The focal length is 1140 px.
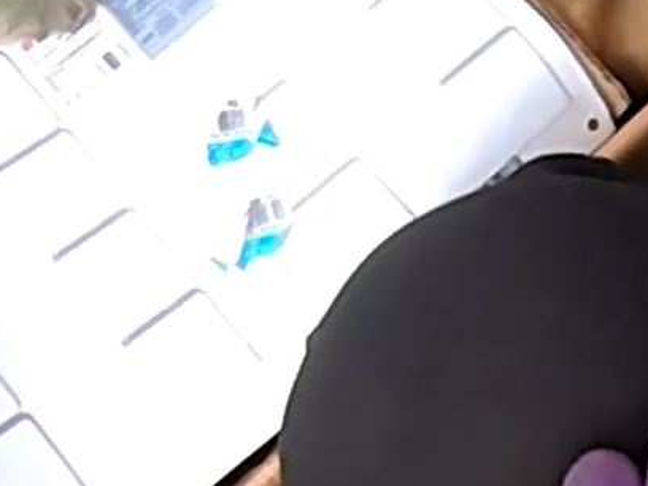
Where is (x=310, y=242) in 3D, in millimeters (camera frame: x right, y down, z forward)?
(-5, 0, 396)

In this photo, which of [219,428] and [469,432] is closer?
[469,432]

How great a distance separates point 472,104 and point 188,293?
12.1cm

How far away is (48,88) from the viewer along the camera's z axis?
0.409 m

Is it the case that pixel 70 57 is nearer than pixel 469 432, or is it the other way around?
pixel 469 432

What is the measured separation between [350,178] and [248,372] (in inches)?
2.99

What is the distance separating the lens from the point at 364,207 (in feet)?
1.302

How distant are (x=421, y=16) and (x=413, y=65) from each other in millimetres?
19

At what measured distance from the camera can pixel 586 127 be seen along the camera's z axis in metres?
0.416

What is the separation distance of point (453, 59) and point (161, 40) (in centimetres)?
10.6

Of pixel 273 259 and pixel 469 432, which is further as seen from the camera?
pixel 273 259

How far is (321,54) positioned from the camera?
0.410 m

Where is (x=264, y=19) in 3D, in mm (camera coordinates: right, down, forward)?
(-22, -81, 411)

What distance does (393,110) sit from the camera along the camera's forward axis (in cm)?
40.5

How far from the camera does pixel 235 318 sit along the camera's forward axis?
39.1 cm

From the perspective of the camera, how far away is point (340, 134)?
40.1cm

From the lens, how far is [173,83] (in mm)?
408

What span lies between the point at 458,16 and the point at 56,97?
148mm

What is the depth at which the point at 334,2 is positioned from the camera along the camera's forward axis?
416 millimetres

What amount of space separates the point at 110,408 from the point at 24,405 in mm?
28

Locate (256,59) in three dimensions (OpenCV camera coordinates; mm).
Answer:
(-24, -66, 407)
